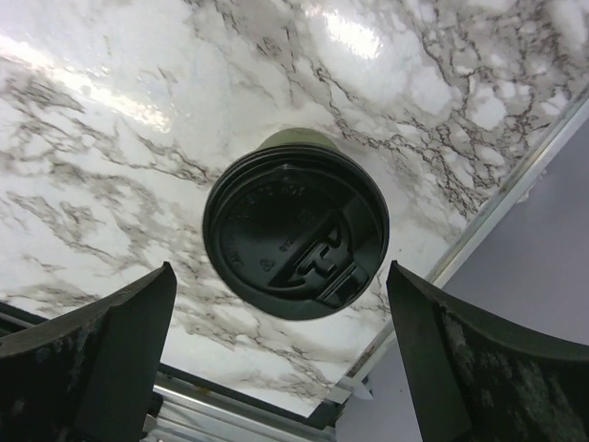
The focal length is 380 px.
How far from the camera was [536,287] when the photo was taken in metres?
0.259

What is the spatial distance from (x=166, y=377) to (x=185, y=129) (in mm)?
259

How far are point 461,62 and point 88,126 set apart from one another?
262 millimetres

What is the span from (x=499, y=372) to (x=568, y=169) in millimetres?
272

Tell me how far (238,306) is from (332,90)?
0.659ft

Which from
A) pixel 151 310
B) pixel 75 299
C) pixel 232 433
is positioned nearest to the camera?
pixel 151 310

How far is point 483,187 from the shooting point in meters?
0.282

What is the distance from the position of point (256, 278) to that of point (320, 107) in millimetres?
137

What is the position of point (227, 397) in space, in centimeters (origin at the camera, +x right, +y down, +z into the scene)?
(-7.1, 18.7, 39.4)

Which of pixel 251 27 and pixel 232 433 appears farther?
pixel 232 433

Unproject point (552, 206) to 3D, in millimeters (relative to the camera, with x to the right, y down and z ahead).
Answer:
(190, -11, 273)

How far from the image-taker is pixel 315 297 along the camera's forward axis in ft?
0.589

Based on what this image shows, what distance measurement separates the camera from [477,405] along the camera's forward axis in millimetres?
76

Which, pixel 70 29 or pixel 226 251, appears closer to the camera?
pixel 226 251

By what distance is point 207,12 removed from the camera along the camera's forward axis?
0.236 meters

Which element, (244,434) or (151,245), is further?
(244,434)

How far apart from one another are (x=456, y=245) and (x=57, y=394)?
0.296m

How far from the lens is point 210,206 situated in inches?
6.80

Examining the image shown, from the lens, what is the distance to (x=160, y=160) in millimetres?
279

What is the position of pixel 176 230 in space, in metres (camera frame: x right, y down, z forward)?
(-0.096, 0.008, 0.305)

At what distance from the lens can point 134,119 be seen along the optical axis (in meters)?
0.266

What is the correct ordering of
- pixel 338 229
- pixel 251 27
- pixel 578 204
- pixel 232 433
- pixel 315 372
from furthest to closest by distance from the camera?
pixel 232 433, pixel 315 372, pixel 578 204, pixel 251 27, pixel 338 229

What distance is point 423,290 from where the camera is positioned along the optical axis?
0.111 meters
